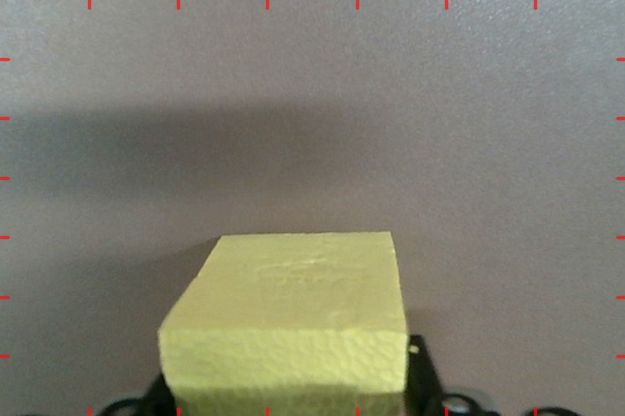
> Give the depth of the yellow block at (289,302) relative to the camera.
12.1 cm
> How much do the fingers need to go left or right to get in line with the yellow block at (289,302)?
0.1 cm left
